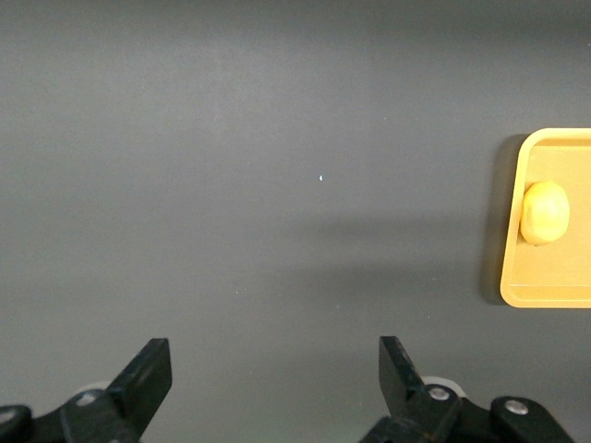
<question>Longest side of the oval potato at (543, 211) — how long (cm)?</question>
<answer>8.7</answer>
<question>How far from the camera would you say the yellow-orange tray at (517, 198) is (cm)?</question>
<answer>50.0</answer>
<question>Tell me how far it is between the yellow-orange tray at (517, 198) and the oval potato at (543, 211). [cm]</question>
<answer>3.6</answer>
